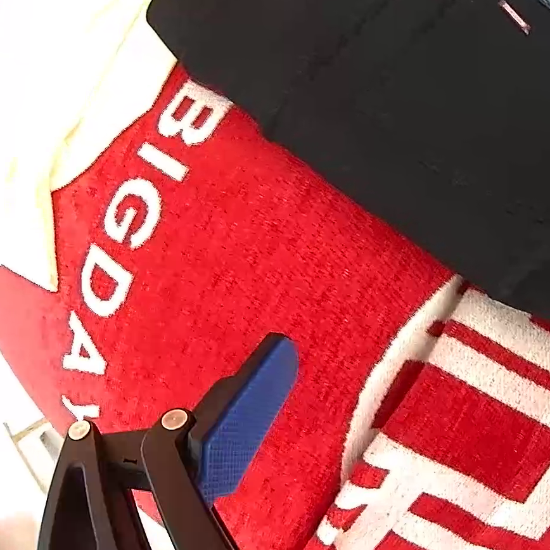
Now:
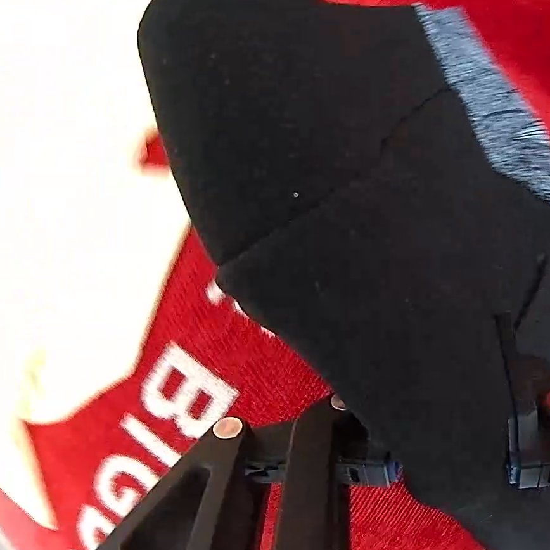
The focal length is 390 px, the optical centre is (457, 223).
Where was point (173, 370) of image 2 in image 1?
[184, 98]
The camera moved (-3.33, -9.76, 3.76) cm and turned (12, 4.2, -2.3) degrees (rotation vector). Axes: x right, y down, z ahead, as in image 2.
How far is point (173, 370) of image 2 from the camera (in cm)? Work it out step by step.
Match in image 1: (184, 98)
Lens distortion: too large to triangulate
Estimated depth ≈ 12.1 cm
